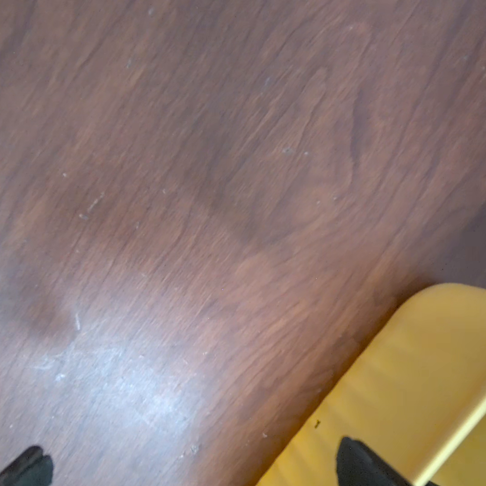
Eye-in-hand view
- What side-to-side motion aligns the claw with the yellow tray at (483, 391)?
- Right by 12.5cm
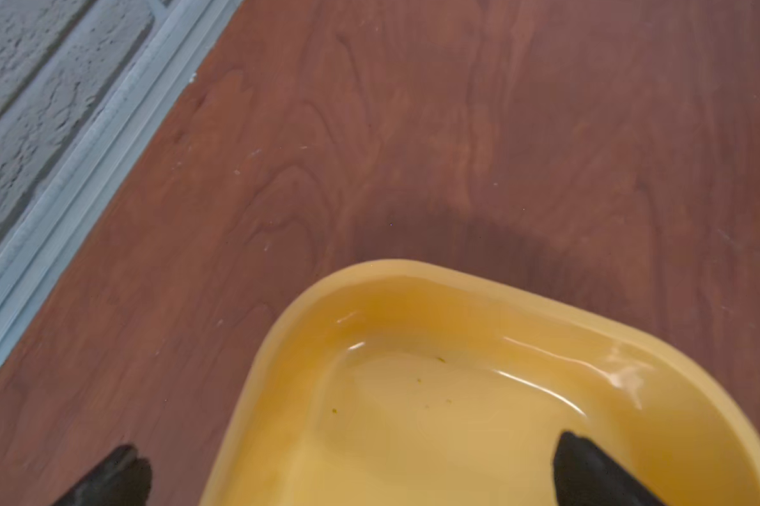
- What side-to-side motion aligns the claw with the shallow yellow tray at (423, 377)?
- Right by 3.0cm
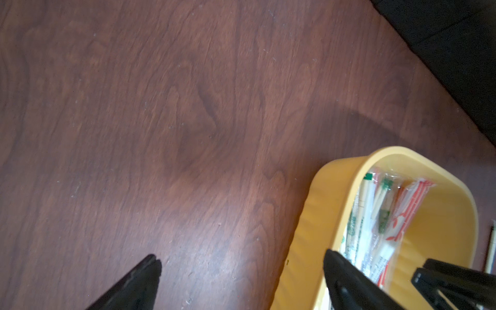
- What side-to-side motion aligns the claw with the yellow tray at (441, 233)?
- Right by 21.2cm
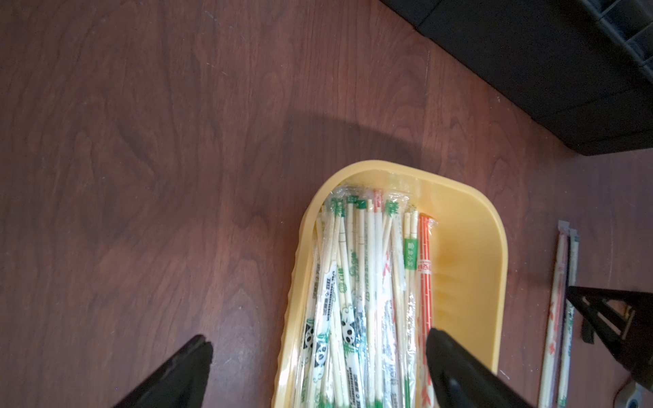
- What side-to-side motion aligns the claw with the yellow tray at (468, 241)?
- Right by 12.7cm
